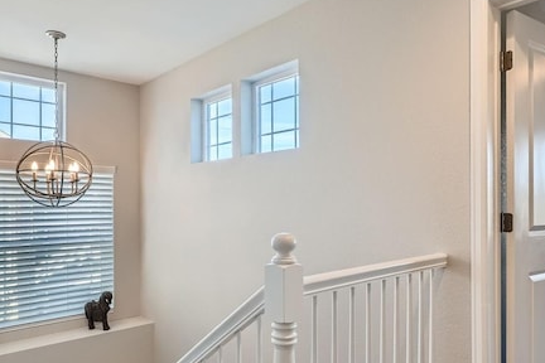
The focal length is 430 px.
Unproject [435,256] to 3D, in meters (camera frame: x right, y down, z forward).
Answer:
(0.72, 0.33, 1.89)

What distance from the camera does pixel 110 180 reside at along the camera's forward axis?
4.24 metres

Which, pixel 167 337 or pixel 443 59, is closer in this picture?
pixel 443 59

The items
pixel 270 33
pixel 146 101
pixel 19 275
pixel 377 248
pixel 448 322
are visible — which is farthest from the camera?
pixel 146 101

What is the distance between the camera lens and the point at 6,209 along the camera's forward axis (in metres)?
3.64

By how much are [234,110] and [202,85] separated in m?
0.49

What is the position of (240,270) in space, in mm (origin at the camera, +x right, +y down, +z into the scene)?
(-246, 680, 3207)

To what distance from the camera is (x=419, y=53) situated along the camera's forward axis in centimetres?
215

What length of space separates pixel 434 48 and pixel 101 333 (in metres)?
3.61

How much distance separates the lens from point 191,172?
376cm

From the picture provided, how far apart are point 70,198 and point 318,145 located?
8.40 feet

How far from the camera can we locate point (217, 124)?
12.3ft

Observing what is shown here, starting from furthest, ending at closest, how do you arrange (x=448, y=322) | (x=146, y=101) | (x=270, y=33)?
(x=146, y=101)
(x=270, y=33)
(x=448, y=322)

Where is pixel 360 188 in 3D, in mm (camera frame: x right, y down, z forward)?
(485, 42, 2384)

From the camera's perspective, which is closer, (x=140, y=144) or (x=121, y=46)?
(x=121, y=46)

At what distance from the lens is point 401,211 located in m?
2.17

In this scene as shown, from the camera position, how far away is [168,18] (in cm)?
295

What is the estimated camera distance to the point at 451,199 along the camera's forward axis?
198 centimetres

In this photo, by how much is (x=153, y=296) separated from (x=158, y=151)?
145 cm

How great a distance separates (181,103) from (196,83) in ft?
0.94

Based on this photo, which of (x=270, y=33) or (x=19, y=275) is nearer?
(x=270, y=33)

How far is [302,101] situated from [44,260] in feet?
9.19

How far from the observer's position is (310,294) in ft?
4.40
